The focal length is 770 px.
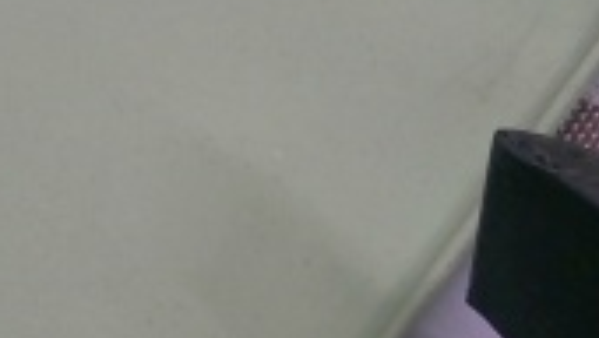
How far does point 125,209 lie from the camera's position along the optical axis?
162mm

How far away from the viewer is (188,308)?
0.148m

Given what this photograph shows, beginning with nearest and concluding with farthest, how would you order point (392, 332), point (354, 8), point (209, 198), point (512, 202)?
point (512, 202)
point (392, 332)
point (209, 198)
point (354, 8)

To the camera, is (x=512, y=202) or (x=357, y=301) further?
(x=357, y=301)

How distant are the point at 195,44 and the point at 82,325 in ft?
0.239

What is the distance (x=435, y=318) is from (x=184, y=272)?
0.048 m

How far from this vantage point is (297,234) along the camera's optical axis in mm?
153

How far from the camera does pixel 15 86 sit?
187mm

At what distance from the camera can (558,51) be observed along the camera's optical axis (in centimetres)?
16.4

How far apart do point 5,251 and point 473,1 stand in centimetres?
11.6

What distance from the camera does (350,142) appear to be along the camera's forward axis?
162 mm

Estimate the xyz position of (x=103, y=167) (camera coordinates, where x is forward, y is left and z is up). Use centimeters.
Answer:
(16.9, 4.4, 0.0)

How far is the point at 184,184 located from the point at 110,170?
0.061ft

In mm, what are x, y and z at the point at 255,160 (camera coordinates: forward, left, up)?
(163, 10, 2)

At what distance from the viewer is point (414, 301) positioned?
132mm

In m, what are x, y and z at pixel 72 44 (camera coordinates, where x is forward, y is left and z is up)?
(0.191, 0.058, 0.032)

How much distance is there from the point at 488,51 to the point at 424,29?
14 millimetres

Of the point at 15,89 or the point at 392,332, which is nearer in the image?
the point at 392,332

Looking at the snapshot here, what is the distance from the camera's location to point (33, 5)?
201mm

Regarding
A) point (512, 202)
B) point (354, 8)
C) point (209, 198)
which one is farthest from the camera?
point (354, 8)

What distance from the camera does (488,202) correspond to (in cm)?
10.5

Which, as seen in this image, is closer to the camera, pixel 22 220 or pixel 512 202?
pixel 512 202
